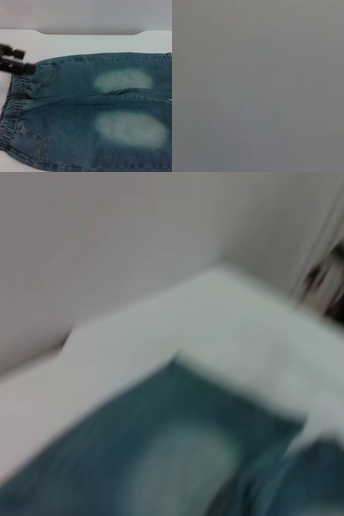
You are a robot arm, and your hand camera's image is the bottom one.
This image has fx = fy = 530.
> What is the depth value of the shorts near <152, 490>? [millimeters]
It's roughly 451 mm from the lens.
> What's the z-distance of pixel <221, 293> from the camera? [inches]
It's roughly 30.7 in from the lens.
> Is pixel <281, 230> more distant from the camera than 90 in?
no
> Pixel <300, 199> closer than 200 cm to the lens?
yes
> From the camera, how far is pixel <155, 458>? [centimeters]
It's about 48.1 cm away.
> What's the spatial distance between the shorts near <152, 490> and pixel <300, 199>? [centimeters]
About 79.1 cm.
